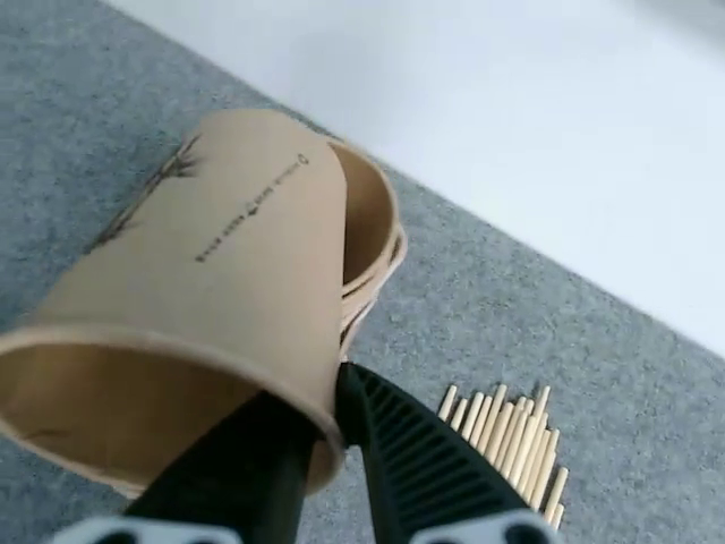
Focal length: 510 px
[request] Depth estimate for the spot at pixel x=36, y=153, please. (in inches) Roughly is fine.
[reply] The depth is 15 inches.
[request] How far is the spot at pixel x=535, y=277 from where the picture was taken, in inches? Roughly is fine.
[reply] Depth: 17 inches.
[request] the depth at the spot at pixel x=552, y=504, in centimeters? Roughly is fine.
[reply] The camera is 34 centimeters from the spot at pixel x=552, y=504.
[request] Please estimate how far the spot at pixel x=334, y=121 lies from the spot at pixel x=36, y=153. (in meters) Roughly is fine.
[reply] Approximately 0.23 meters.
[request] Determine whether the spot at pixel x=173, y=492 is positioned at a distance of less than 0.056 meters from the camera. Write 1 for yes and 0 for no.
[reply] 0
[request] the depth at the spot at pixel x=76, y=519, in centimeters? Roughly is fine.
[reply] It's 28 centimeters away.
